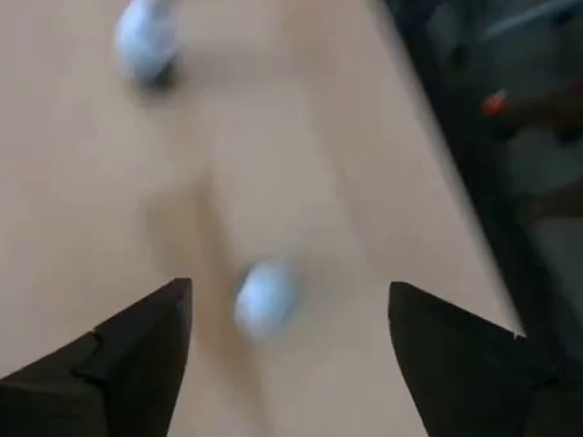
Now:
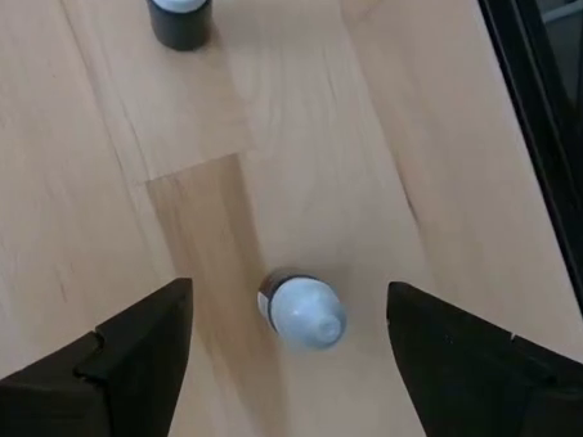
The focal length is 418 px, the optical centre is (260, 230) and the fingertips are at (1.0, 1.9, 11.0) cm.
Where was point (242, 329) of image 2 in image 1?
[220, 326]
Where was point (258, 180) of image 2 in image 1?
[225, 197]
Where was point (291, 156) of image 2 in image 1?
[250, 175]
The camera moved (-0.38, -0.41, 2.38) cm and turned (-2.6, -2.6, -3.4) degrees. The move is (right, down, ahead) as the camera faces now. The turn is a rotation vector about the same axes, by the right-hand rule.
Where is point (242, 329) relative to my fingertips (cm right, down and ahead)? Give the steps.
Same point in image 1: (220, 326)
Lens distortion: small
Without the rotation = (220, 326) rotated by (2.6, 2.6, 3.4) degrees = (234, 304)
Shift in y = 304 - 329 = -25 px
Pixels from centre = 304 - 230 = 74 px
Depth = (focal length · move down - pixels from centre · move ahead) / shift = (418 · (-0.41) - 74 · 2.38) / (-25) = (-171.38 - 176.12) / (-25) = -347.5 / (-25) = 13.9 cm
Right of the camera = (x - centre x) · depth / focal length = (242 - 260) · 13.9 / 418 = -0.6 cm
Down from the camera = (y - centre y) · depth / focal length = (329 - 230) · 13.9 / 418 = 3.3 cm
From the fingertips = (right, down, depth) - fingertips = (-0.6, 3.3, 13.9) - (1.0, 1.9, 11.0) = (-1.6, 1.4, 2.9) cm
Is that point where the fingertips would close? no
